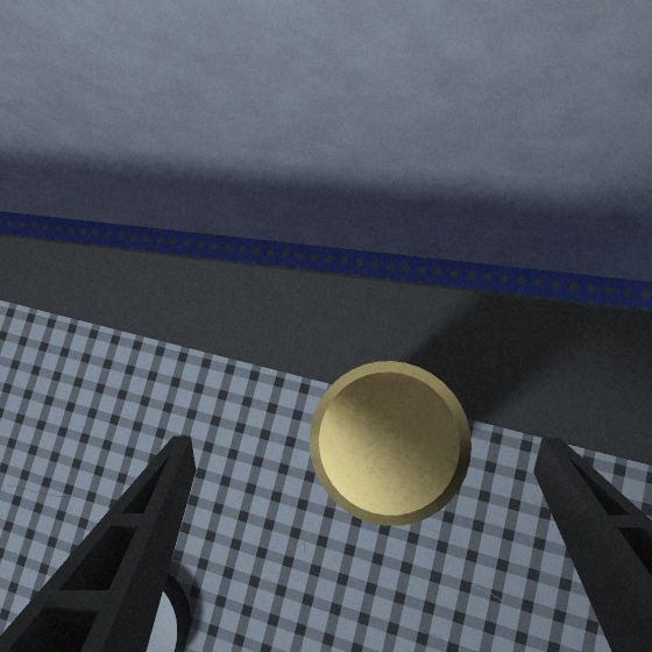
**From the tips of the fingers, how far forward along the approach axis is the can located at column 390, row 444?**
~3 cm.

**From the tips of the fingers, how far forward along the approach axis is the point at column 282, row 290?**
~20 cm.

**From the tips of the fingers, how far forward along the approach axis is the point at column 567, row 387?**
~14 cm.

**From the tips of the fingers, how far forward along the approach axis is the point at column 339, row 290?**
~19 cm.

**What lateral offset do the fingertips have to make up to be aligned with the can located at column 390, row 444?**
Right 1 cm.

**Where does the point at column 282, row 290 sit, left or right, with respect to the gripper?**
Left.

